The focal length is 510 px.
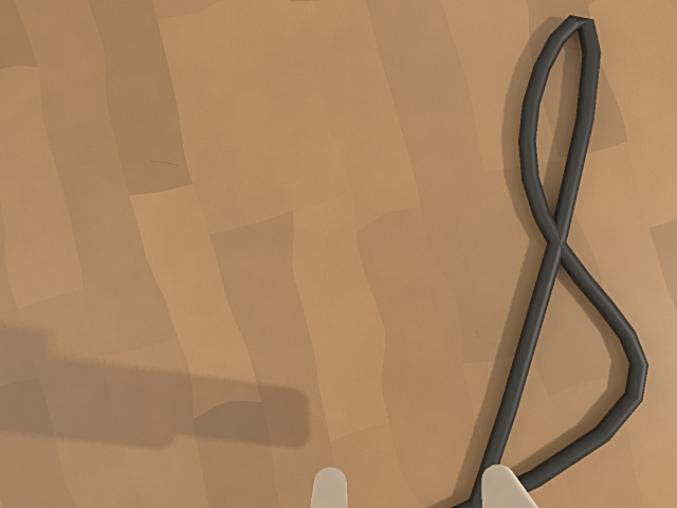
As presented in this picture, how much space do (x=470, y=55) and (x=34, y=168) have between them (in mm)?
178

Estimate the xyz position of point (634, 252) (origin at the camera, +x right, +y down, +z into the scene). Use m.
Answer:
(0.112, -0.001, 0.195)

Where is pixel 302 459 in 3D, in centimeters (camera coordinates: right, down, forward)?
(-1.4, 8.0, 20.0)

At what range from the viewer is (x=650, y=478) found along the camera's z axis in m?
0.194

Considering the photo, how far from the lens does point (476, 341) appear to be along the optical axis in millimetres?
197

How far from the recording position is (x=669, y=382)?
0.636 feet

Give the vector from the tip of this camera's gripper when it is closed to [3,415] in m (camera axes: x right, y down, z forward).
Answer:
(-0.156, -0.008, 0.054)

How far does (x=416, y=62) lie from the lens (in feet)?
0.651

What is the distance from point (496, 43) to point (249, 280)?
0.132m

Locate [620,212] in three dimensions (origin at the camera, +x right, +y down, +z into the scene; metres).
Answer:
(0.107, -0.016, 0.195)

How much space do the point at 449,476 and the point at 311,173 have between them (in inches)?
5.07

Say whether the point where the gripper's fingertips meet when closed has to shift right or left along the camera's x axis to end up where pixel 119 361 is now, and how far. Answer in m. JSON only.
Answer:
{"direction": "left", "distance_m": 0.109}

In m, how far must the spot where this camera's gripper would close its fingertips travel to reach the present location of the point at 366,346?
0.062

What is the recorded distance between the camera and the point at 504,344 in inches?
7.74

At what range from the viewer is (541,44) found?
196mm

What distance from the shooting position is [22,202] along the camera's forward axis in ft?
0.672

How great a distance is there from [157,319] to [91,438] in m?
0.054

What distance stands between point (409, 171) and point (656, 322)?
10.9 centimetres

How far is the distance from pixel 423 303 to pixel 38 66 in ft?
0.589

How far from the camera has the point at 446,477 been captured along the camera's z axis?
19.7 cm

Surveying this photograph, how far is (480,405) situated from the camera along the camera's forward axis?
197 millimetres
